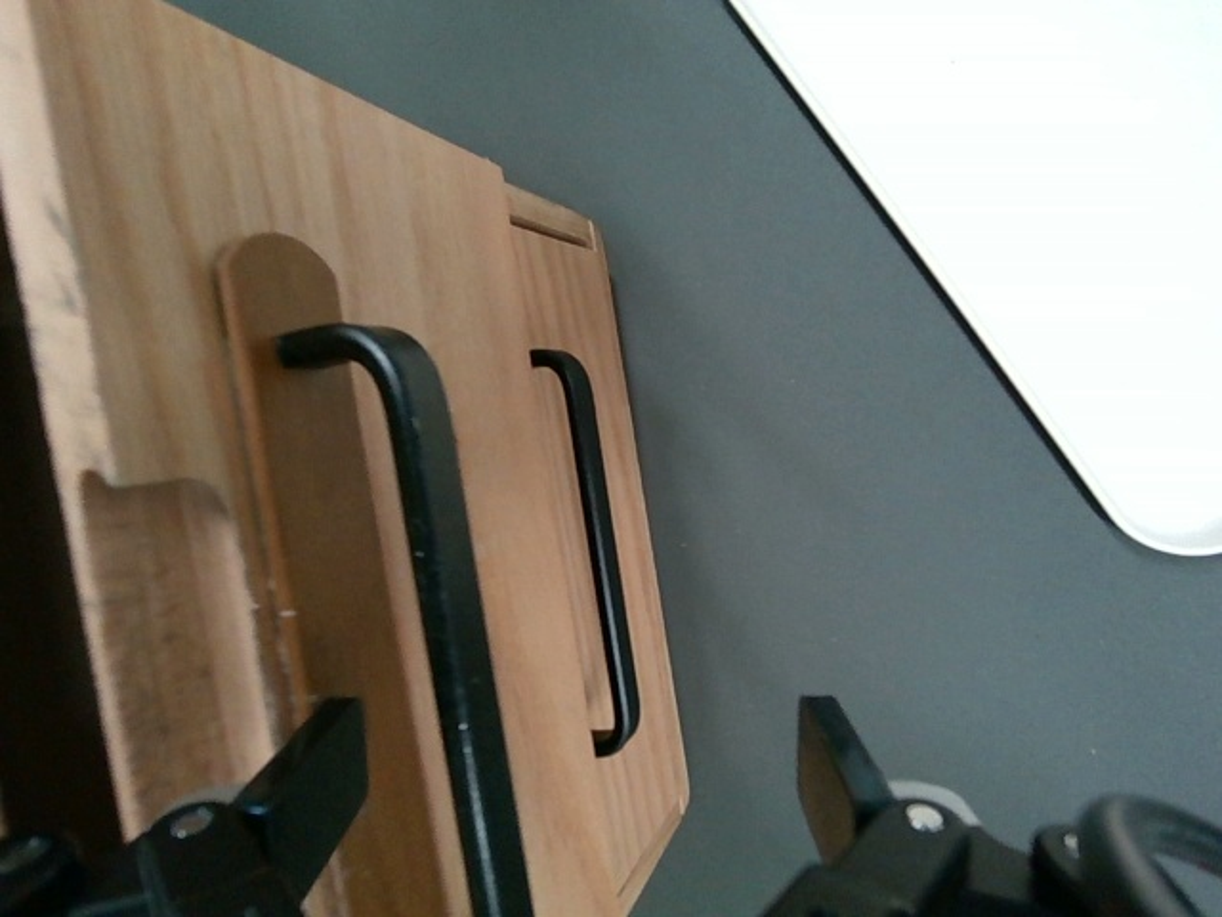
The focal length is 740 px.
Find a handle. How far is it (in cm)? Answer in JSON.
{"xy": [579, 392], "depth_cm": 29.3}
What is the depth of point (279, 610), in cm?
14.5
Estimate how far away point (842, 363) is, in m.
0.374
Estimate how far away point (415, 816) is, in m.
0.167
